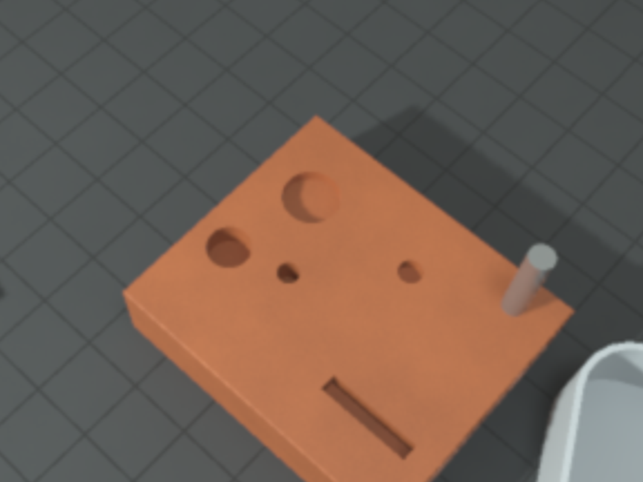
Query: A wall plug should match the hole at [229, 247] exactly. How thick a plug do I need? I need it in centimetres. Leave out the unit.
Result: 1.5
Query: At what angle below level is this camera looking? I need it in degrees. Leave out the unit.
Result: 62
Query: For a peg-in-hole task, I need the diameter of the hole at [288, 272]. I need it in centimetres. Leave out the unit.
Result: 0.7
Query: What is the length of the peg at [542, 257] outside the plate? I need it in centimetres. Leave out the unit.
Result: 3.3
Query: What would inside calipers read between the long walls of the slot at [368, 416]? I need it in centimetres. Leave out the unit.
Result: 0.6
